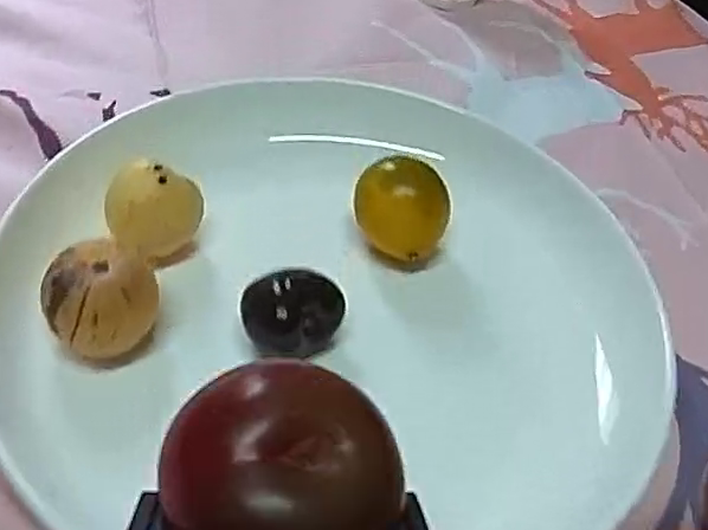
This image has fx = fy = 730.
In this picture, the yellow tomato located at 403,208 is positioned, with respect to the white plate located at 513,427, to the left.
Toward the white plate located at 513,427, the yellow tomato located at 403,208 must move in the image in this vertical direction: down.
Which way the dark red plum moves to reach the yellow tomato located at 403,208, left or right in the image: right.
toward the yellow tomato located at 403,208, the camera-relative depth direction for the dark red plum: farther
